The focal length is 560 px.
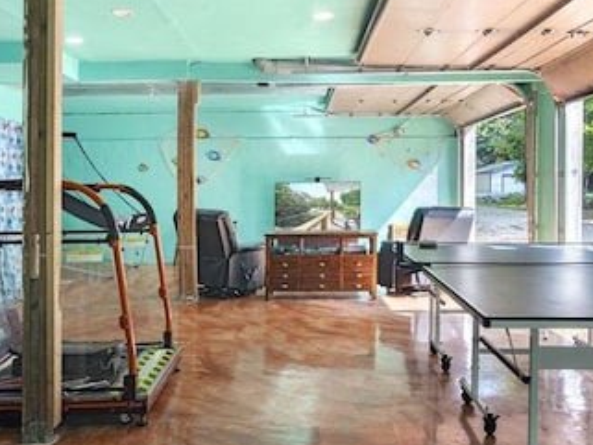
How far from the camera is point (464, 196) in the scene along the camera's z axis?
9.66m

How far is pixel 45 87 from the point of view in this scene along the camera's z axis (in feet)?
9.67

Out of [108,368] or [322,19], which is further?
[322,19]

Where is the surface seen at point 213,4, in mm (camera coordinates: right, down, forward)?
(-672, -1784, 4510)

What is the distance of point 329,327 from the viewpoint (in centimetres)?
538

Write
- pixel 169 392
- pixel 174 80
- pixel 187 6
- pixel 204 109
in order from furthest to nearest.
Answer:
pixel 204 109
pixel 174 80
pixel 187 6
pixel 169 392

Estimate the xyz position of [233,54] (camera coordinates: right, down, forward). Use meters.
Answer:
(-0.70, -1.91, 6.27)

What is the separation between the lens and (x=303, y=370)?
163 inches

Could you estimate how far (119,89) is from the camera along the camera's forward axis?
24.9ft

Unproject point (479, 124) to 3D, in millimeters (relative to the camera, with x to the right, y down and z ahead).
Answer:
(2994, -1615, 8989)

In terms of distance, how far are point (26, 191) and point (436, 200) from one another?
8109 millimetres

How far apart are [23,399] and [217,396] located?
3.65 feet

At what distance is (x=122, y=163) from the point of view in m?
9.97

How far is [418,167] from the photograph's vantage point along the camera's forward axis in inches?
394

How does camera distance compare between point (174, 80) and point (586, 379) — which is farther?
point (174, 80)

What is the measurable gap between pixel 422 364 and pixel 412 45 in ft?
9.01

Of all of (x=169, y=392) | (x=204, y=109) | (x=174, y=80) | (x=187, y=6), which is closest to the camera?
(x=169, y=392)

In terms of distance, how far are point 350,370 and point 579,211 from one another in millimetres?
3479

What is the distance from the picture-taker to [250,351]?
4.65 meters

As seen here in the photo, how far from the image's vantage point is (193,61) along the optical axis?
6713 mm

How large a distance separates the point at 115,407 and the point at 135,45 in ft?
13.1

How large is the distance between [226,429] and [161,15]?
3.47 m

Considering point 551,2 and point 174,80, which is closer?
point 551,2
